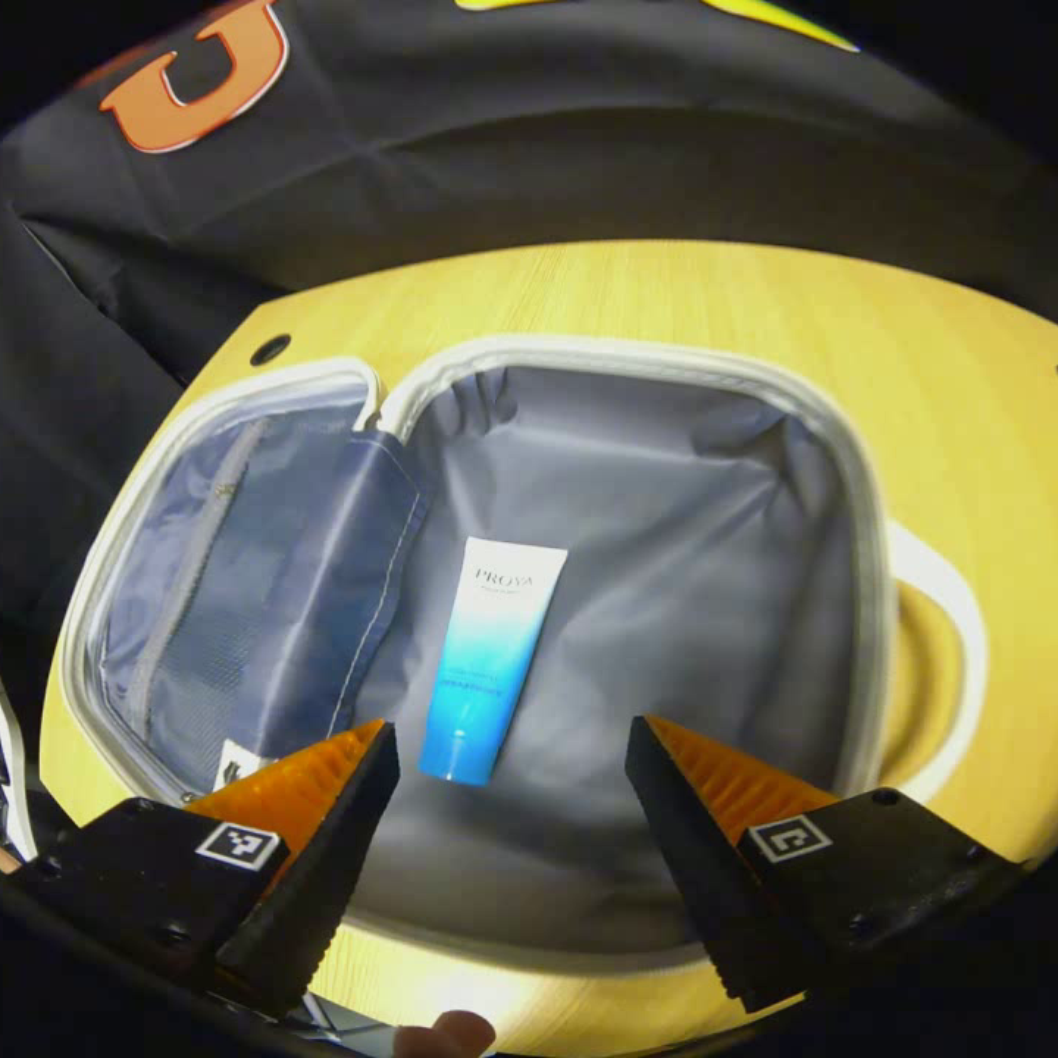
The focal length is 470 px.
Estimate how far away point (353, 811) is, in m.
0.092
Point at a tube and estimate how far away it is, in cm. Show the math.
Location: (510, 570)
Endpoints: (443, 650), (526, 669)
Span in the image = √((526 - 443)² + (669 - 650)²) = 85 px
Real span ≈ 3.6 cm
Distance = focal length × real span / span in the image = 470 × 3.6 / 85 = 19.9 cm
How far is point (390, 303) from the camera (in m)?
0.423
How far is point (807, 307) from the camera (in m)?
0.296
